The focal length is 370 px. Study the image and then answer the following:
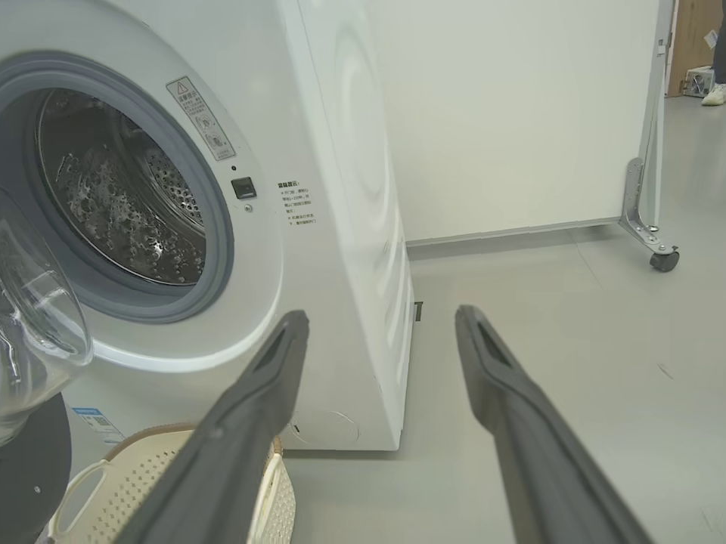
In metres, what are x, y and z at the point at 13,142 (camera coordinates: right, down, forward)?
(-0.419, -0.156, 0.453)

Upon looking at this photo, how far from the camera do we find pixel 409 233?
1.063 m

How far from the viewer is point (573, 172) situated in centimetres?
92.0

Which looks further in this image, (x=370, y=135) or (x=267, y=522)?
(x=370, y=135)

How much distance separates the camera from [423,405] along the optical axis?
2.209ft

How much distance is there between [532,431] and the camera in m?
0.071

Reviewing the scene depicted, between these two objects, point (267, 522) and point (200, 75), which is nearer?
point (200, 75)

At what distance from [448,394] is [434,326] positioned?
0.201 meters

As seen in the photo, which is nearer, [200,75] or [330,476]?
[200,75]

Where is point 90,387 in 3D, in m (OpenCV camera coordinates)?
(-0.441, 0.188, 0.620)

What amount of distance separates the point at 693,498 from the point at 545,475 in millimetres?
609

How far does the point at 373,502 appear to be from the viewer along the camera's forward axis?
0.547 metres

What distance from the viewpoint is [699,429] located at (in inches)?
20.44

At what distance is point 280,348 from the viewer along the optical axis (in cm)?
9.4

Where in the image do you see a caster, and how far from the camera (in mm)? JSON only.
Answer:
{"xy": [663, 260], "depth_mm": 826}

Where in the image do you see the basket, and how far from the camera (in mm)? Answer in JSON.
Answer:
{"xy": [127, 477], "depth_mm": 565}

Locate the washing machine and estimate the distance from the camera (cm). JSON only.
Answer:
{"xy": [346, 226], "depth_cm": 40.4}

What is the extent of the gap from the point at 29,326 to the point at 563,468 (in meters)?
0.421

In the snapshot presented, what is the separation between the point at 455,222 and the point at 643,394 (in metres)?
0.592

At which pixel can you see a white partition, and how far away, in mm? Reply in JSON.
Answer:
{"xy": [504, 113], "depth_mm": 871}

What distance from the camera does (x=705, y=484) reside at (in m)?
0.457
